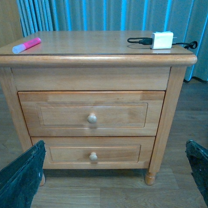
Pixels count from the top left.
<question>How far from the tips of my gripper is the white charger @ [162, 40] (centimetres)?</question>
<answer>39 centimetres</answer>
